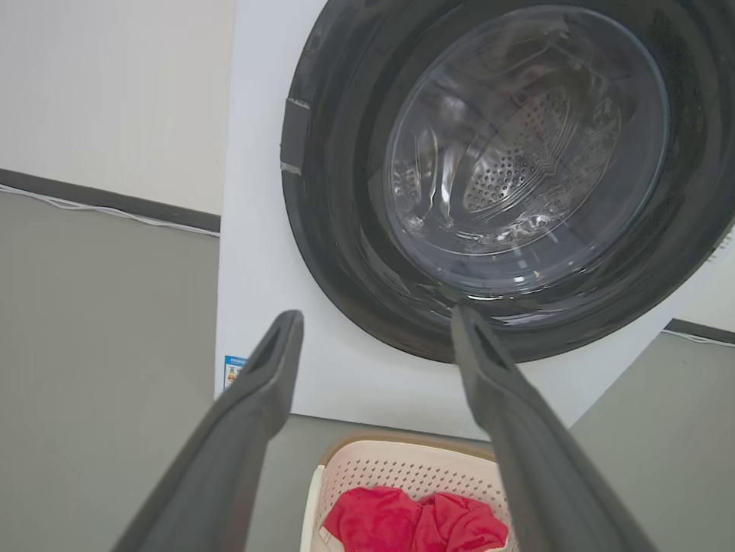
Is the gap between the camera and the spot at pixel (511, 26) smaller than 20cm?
no
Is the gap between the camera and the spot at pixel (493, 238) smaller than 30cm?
no
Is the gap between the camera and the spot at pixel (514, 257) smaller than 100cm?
yes
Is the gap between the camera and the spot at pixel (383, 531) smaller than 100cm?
yes
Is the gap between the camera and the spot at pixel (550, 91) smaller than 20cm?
no
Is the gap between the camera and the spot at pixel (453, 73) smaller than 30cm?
no
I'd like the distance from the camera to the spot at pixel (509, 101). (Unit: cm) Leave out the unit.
42
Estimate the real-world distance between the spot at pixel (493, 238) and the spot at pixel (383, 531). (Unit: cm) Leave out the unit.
43
